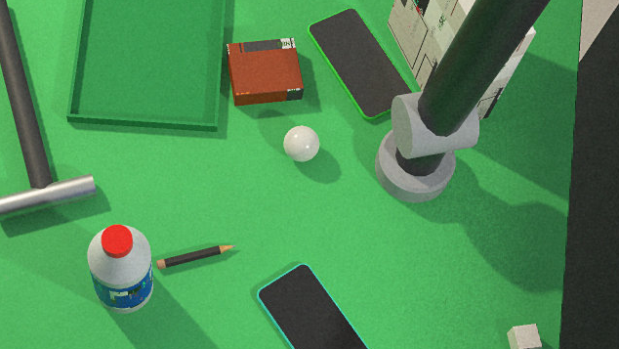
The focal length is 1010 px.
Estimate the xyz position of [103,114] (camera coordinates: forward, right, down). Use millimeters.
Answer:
(1164, -238, -69)

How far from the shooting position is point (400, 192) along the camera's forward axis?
45.02 inches

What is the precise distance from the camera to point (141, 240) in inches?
39.18

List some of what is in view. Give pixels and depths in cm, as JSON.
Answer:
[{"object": "hammer", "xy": [27, 130], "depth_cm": 112.1}, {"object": "block", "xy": [524, 339], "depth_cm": 108.3}, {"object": "phone", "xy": [358, 63], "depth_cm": 122.6}, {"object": "bottle", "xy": [121, 268], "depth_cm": 97.6}]

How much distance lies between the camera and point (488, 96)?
3.811ft

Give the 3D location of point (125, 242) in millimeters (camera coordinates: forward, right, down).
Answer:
(960, -175, 65)

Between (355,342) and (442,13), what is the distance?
0.367m

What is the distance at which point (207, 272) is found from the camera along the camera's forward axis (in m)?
1.101

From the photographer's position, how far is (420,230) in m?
1.151

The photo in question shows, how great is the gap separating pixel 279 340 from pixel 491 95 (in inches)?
14.48

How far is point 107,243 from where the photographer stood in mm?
957

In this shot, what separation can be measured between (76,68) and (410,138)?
0.408m

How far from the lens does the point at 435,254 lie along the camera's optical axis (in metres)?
1.141

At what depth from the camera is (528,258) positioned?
1151mm

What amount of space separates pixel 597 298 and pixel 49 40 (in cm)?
87.6
